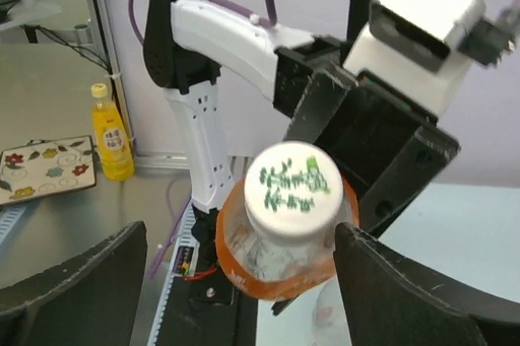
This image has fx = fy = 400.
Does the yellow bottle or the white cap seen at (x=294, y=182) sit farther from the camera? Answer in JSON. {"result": "yellow bottle"}
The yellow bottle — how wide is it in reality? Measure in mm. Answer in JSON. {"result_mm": 57}
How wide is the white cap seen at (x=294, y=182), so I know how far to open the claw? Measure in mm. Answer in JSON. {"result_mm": 32}
